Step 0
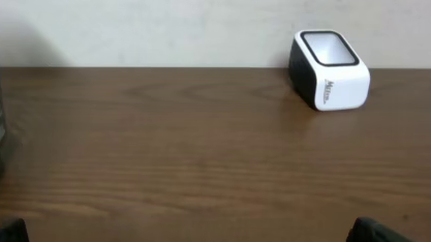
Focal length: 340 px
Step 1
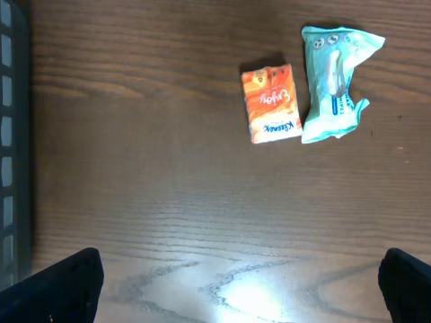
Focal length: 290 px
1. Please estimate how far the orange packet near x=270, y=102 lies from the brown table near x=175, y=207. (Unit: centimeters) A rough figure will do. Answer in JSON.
{"result_cm": 15}
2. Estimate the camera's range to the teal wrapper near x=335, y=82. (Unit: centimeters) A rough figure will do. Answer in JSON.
{"result_cm": 28}
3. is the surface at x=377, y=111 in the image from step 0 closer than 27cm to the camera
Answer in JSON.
{"result": false}
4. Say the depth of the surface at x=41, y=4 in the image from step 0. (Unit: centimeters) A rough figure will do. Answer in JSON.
{"result_cm": 52}
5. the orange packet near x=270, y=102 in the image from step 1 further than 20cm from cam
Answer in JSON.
{"result": true}
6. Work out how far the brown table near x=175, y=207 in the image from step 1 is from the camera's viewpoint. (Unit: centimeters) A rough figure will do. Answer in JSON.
{"result_cm": 33}
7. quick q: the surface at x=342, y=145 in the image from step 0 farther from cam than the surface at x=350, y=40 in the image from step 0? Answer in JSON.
{"result": false}
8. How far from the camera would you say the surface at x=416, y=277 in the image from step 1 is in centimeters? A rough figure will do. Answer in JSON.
{"result_cm": 7}
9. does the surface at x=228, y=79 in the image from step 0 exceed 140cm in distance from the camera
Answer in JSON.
{"result": false}
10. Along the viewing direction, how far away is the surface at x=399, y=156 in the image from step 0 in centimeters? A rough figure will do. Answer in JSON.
{"result_cm": 43}
